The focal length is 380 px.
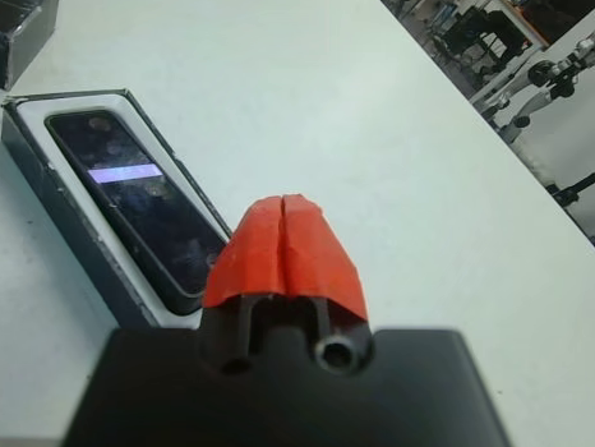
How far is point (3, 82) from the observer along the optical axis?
0.492ft

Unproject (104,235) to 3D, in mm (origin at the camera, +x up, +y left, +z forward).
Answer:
(-4, 63, 121)

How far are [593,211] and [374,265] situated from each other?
3.418 meters

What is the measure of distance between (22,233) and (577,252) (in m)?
0.555

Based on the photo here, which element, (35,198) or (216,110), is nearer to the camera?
(35,198)

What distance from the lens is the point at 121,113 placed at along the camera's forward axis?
0.508 feet

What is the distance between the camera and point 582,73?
284.2 centimetres

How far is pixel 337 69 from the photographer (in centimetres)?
36.7

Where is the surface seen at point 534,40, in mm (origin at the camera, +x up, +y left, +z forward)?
(1622, -2097, 3519)

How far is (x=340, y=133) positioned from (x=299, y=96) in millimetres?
42

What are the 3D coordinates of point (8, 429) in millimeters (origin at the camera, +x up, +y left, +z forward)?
(-55, 77, 95)

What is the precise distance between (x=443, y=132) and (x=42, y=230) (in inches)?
16.34

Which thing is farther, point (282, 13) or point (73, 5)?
point (282, 13)

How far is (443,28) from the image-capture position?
4.151 m

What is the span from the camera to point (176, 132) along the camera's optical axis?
0.648 feet

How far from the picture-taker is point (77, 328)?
11.9cm

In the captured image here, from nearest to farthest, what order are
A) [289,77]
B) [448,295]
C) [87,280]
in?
1. [87,280]
2. [448,295]
3. [289,77]

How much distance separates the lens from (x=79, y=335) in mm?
118

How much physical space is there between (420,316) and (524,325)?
122mm

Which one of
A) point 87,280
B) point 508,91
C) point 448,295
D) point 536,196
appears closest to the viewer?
point 87,280

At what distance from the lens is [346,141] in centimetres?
29.8

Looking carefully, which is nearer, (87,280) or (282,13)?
(87,280)

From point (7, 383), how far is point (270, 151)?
0.568ft
